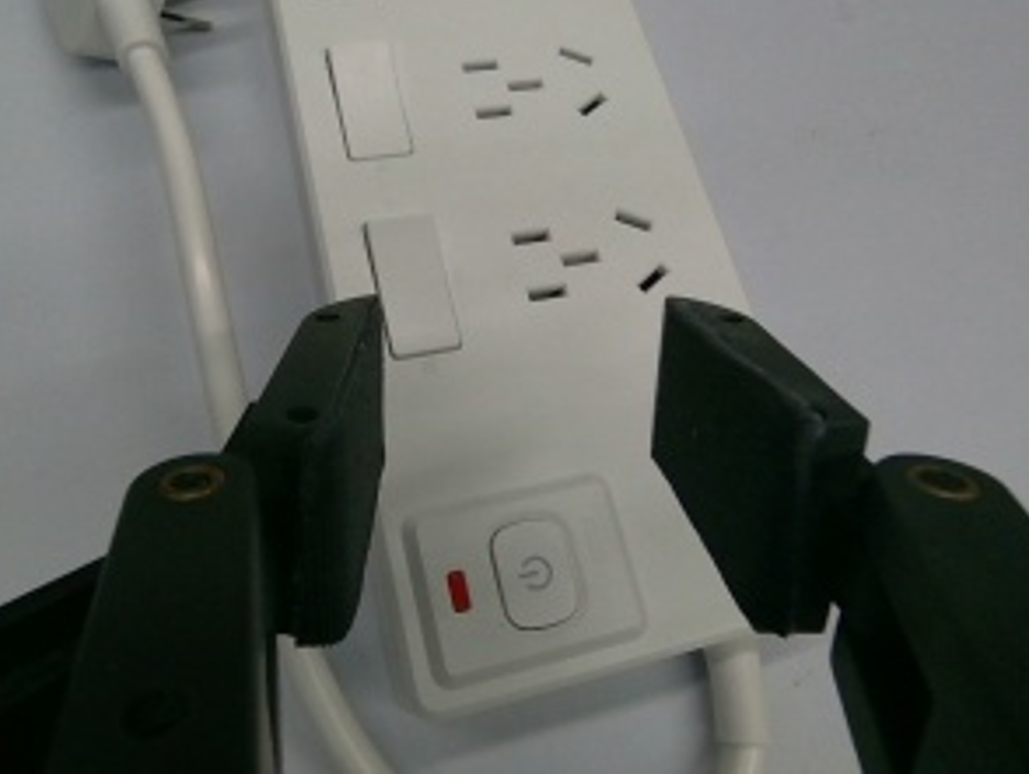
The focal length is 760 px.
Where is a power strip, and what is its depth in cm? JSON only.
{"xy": [509, 197], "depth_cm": 15.9}
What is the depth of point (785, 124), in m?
0.208
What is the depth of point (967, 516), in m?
0.067
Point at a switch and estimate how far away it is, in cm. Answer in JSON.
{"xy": [533, 544], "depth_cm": 13.2}
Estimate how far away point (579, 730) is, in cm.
14.8
